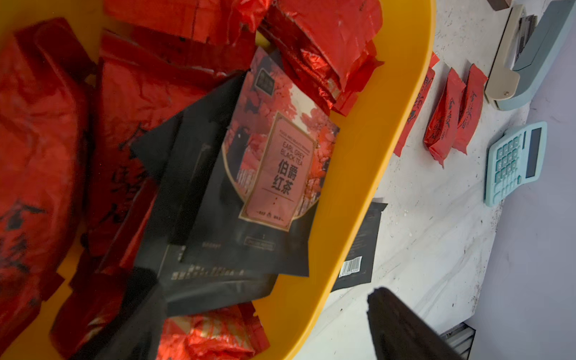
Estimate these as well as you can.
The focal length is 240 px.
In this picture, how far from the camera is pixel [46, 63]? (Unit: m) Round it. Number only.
0.06
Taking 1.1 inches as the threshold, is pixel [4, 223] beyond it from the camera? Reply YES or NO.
YES
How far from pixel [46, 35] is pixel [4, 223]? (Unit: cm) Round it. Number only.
5
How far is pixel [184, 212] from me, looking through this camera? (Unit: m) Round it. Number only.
0.08
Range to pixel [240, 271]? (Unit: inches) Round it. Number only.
4
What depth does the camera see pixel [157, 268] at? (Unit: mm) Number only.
81
